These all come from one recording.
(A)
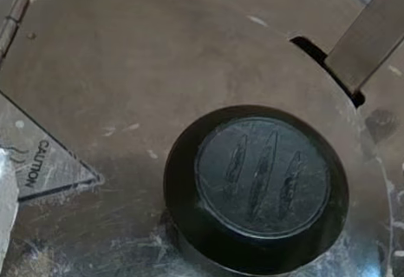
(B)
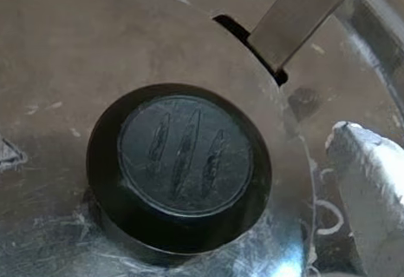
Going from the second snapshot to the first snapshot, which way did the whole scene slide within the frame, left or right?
right

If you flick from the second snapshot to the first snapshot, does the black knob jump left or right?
right

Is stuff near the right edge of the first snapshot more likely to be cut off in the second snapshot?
no

